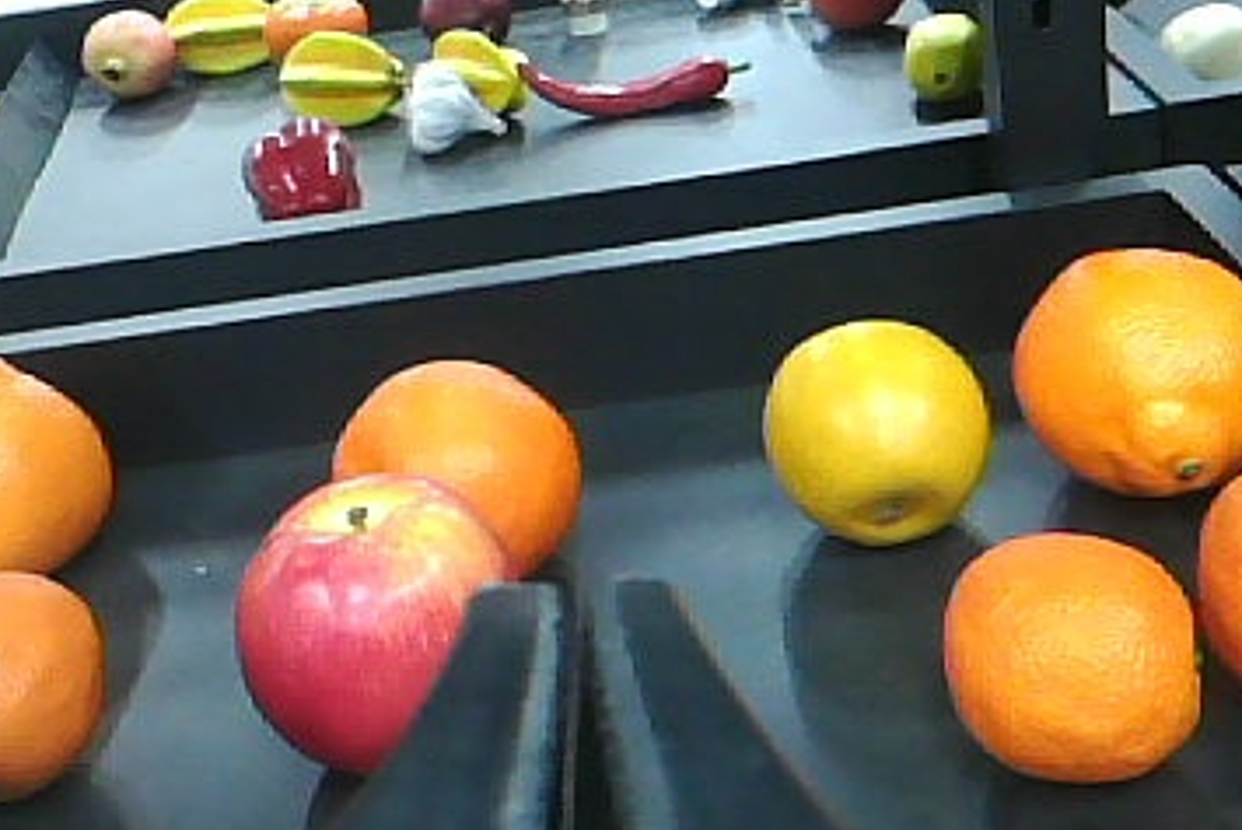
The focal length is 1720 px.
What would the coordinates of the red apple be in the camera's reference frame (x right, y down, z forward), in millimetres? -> (-65, 94, 550)
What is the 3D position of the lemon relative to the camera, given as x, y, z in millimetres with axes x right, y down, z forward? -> (113, 49, 634)
